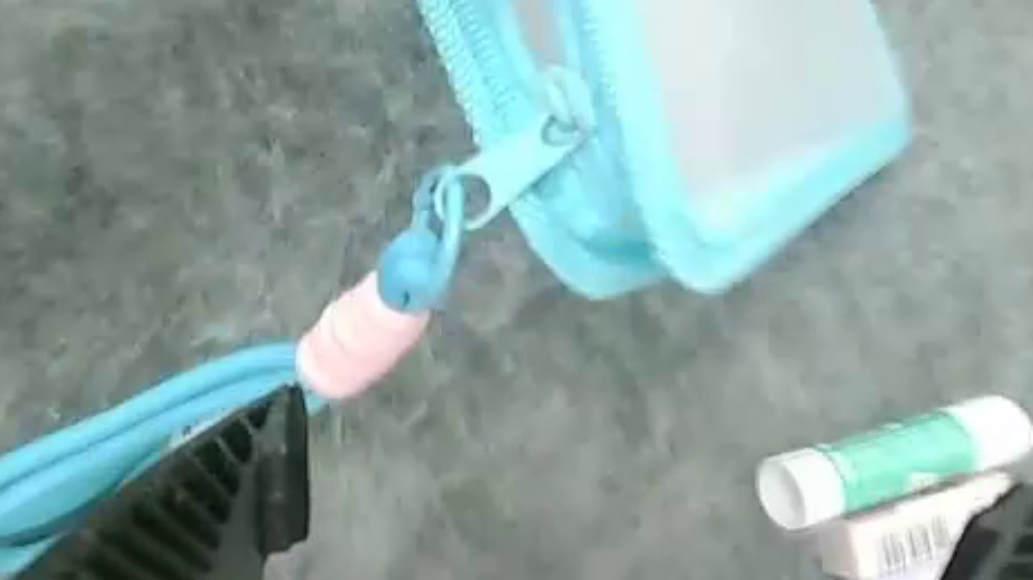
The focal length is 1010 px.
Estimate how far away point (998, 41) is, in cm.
36.8
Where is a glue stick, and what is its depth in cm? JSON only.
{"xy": [810, 487], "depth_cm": 27.0}
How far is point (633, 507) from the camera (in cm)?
26.6
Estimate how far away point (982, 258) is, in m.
0.333
